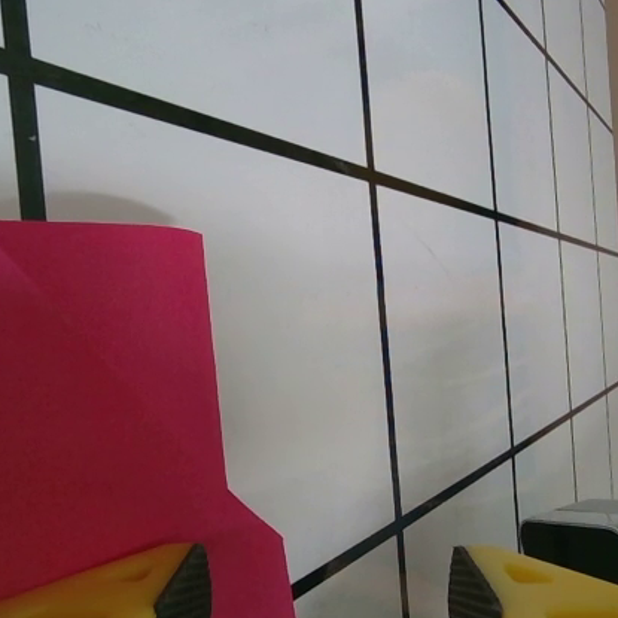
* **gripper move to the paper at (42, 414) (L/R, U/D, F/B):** Left by 38 millimeters, then up by 31 millimeters, then back by 4 millimeters.
